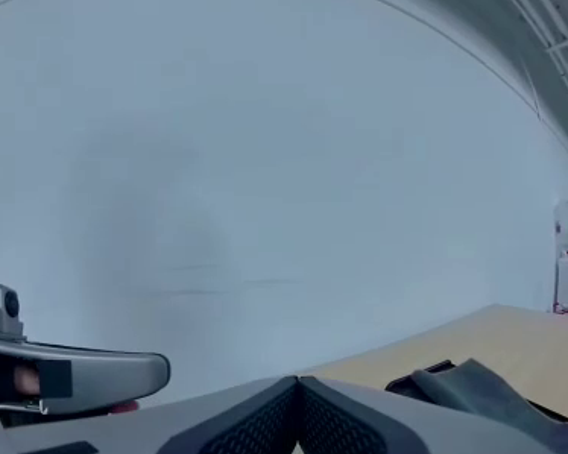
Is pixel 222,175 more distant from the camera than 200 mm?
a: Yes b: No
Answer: a
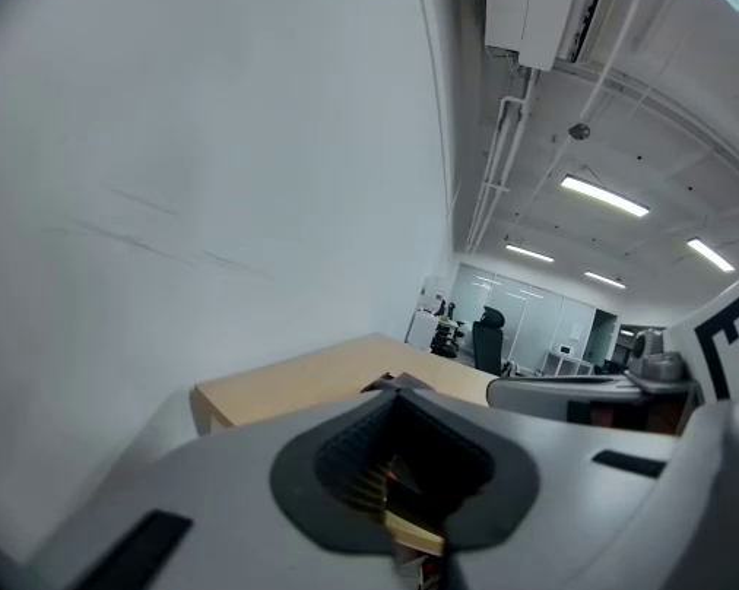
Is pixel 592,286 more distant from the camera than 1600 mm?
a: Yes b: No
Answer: a
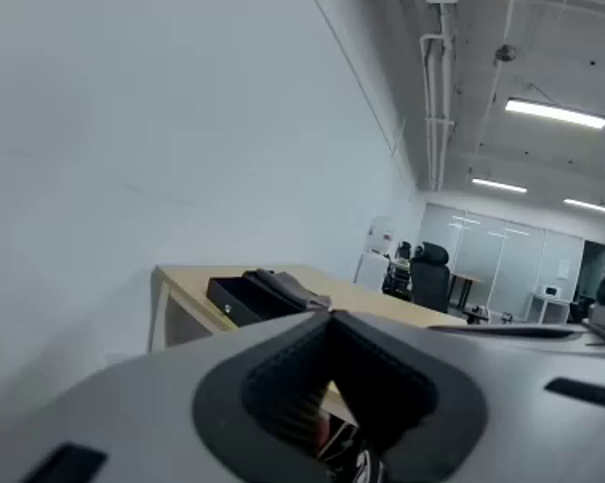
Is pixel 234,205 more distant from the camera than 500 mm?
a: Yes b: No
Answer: a
